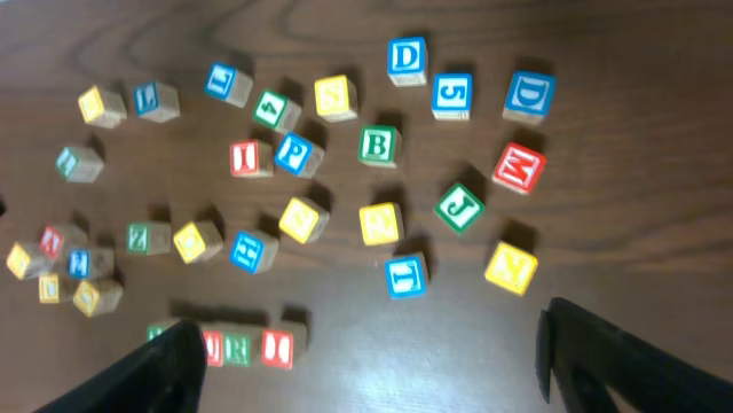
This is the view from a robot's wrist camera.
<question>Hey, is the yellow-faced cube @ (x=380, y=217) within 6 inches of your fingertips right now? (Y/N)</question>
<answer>N</answer>
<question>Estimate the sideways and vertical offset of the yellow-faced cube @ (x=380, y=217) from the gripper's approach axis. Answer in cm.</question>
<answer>Right by 1.3 centimeters; down by 6.8 centimeters</answer>
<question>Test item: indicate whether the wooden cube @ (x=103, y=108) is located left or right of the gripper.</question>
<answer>Left</answer>
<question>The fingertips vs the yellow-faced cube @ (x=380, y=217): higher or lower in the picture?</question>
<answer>Lower</answer>
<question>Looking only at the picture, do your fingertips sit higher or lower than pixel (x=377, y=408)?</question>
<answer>Higher</answer>
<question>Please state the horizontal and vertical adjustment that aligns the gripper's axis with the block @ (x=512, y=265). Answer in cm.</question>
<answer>Right by 11.2 centimeters; down by 8.8 centimeters</answer>
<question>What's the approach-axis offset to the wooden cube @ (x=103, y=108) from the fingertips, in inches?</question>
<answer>~13.2 inches</answer>
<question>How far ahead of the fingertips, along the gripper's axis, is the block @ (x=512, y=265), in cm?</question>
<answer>~16.6 centimeters</answer>
